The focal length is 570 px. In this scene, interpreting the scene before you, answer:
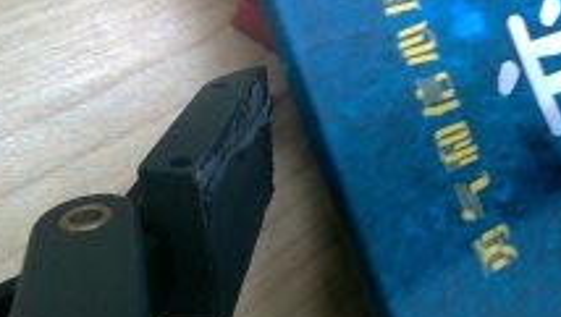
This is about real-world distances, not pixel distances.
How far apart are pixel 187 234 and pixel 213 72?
0.053m

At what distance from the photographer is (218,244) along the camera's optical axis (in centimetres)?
7.3

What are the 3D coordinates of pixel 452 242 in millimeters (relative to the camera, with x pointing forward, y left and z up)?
(91, -28, -14)

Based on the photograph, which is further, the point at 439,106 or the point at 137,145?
the point at 137,145

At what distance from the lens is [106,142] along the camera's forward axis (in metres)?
0.109

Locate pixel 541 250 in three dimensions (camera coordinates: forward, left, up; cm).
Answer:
(8.7, -4.1, -1.5)

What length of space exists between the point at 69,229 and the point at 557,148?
2.84 inches

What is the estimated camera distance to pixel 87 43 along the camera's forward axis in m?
0.110

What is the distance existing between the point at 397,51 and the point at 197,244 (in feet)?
0.130

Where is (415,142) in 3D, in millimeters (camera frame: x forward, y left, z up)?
(82, -20, 2)

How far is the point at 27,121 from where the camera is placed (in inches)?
4.17

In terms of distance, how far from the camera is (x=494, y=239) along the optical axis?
9.3cm

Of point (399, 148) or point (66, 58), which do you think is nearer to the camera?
point (399, 148)

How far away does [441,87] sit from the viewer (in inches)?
3.70

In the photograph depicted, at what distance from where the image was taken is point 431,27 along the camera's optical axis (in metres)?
0.092

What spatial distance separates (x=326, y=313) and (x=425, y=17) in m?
0.061

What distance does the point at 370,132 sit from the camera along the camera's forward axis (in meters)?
0.080

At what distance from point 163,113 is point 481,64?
6.0cm

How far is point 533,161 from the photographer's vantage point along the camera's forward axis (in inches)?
3.43

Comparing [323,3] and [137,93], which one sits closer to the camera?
[323,3]
